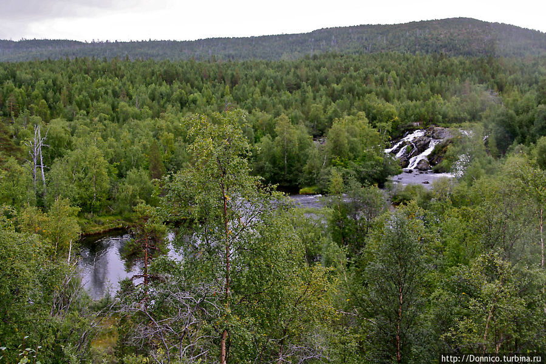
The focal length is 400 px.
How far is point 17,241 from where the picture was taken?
16.8m

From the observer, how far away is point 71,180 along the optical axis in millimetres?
57906

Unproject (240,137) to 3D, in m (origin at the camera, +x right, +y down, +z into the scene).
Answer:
(-1.17, -1.64, 14.57)

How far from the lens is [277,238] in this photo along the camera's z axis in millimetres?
15008

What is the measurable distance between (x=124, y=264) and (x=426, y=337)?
97.3 ft

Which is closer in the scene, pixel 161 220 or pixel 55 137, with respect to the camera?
pixel 161 220

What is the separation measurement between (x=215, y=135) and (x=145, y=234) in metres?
14.6

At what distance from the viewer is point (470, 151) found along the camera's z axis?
58.1 m

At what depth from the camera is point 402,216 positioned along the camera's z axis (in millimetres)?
20297

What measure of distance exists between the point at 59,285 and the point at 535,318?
20601mm

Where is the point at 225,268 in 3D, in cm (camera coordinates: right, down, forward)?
(-169, 307, 1412)

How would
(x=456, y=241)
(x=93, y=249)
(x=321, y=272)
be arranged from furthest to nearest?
(x=93, y=249)
(x=456, y=241)
(x=321, y=272)

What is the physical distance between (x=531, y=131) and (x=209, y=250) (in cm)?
7241

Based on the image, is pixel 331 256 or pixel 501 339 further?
pixel 331 256

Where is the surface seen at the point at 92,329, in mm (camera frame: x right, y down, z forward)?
(-7005, 5688, 15469)

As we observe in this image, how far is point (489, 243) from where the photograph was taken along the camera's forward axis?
23250 mm

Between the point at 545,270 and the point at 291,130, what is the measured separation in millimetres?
61641

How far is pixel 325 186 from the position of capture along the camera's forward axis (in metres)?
67.5

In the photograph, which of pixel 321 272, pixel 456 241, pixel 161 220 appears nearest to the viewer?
pixel 161 220

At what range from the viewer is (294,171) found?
76750mm

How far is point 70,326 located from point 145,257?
1033 centimetres

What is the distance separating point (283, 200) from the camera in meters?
15.4
